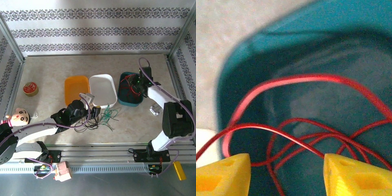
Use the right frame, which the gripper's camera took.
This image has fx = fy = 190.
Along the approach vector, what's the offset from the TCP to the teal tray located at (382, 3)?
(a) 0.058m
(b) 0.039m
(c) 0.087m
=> a
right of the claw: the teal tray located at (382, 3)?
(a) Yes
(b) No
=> a
